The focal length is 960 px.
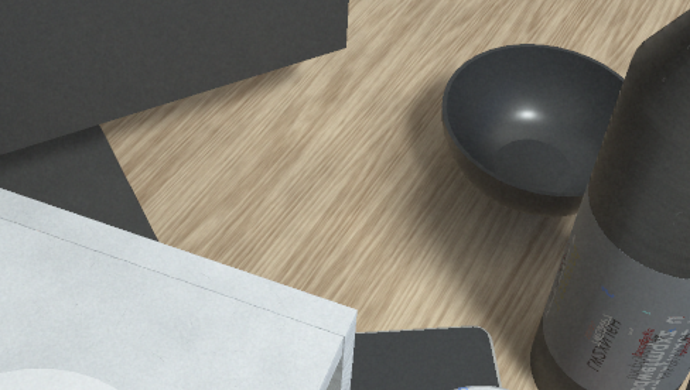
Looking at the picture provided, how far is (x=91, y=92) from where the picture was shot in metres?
0.566

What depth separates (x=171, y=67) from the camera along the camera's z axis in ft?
1.905

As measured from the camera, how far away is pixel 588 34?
2.552ft

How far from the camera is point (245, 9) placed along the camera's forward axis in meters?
0.575

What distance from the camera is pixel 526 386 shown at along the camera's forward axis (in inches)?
22.33

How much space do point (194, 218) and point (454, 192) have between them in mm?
175

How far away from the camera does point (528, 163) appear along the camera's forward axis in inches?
26.65

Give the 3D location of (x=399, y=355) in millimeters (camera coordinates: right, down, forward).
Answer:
(32, 94, 569)

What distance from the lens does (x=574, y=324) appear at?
49.9 cm

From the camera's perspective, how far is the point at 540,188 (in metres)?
0.662

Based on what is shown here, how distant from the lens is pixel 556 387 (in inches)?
21.40

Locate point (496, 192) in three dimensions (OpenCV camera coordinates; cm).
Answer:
(9.6, -0.1, 60.6)

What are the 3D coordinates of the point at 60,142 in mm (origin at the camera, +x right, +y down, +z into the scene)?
(-190, -36, 664)
